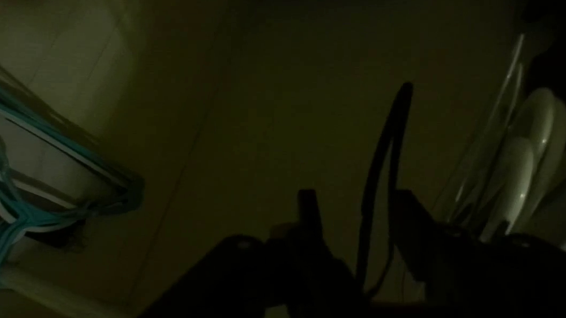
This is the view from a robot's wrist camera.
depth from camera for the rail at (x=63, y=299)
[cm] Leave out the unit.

47.3

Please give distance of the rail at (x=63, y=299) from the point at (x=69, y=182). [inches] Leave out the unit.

9.4

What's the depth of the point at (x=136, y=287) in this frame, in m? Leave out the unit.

0.896

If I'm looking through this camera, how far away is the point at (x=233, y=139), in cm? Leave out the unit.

96.5

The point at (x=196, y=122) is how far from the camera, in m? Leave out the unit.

0.993

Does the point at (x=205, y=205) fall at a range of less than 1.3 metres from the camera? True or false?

True.

